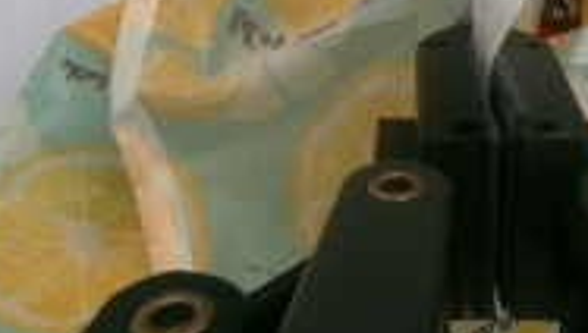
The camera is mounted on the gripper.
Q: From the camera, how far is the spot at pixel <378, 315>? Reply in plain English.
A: I'd estimate 6.0 centimeters.
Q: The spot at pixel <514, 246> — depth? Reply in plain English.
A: 8.6 centimeters.
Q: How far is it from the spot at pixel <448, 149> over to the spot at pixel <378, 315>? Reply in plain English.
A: Around 3.1 centimeters.
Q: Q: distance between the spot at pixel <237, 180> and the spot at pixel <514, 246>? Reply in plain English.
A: 9.7 centimeters
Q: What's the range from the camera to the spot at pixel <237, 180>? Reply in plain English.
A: It's roughly 17.3 centimeters from the lens.
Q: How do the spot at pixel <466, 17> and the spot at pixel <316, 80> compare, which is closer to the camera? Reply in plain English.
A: Pretty sure it's the spot at pixel <466, 17>.
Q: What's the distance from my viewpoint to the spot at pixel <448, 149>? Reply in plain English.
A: 8.4 centimeters from the camera.
